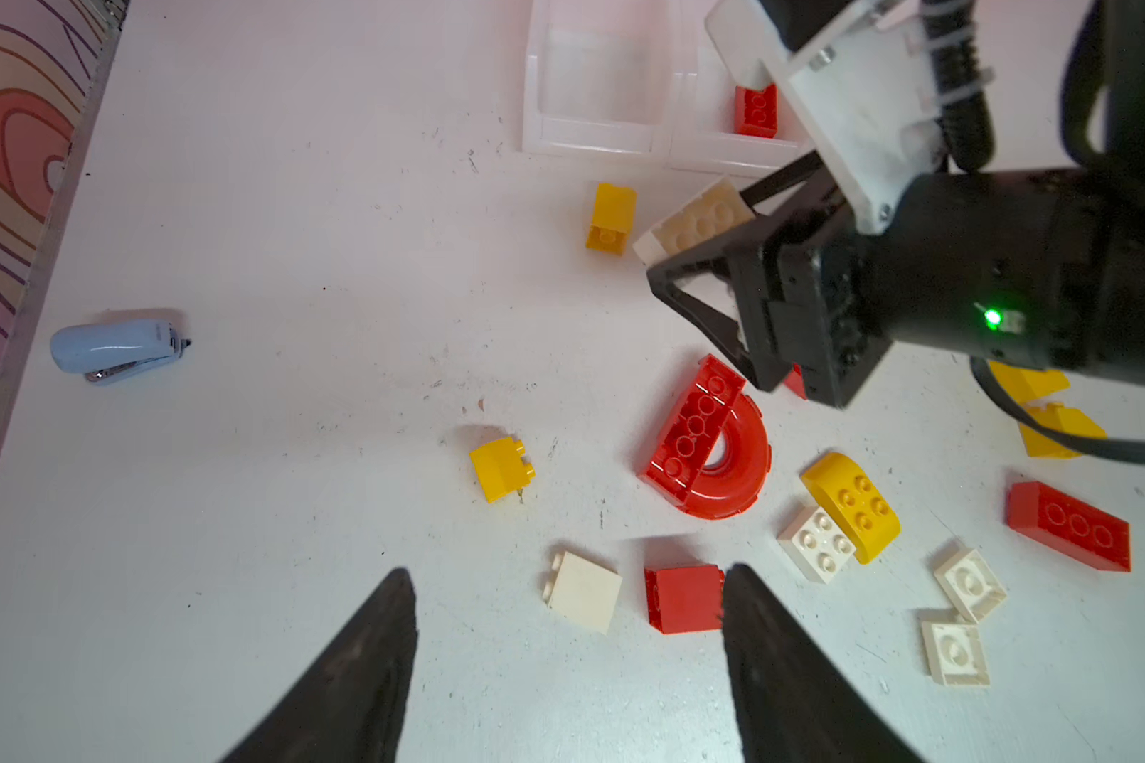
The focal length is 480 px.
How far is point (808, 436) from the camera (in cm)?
35.2
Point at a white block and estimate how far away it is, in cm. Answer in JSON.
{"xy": [585, 590], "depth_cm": 28.9}
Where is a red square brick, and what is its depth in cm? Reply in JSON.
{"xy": [685, 597], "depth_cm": 27.8}
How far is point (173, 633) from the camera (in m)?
0.276
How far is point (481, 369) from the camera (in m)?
0.348
